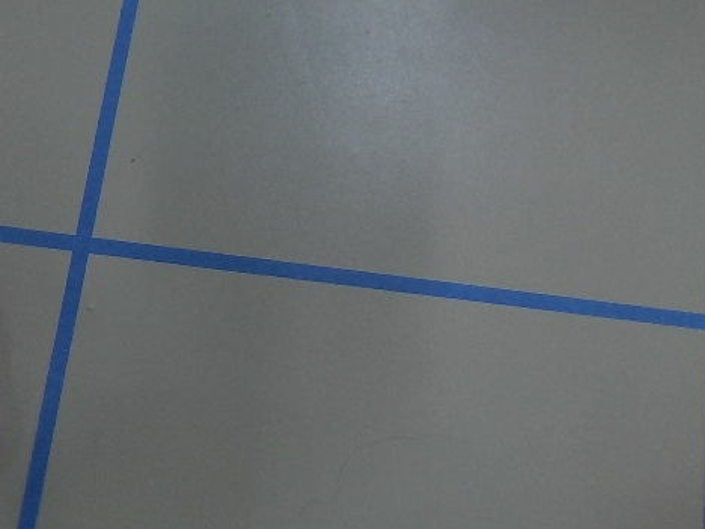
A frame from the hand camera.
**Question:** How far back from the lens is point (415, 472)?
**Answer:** 41.4 centimeters.

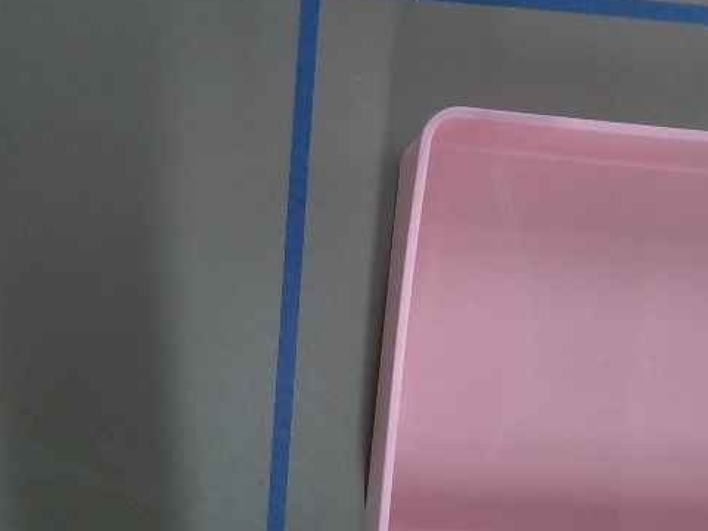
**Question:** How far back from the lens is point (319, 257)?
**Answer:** 37.7 centimeters.

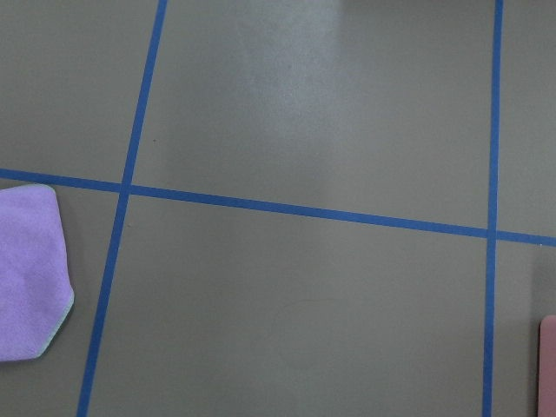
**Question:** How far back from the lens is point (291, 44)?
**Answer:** 46.5 centimeters.

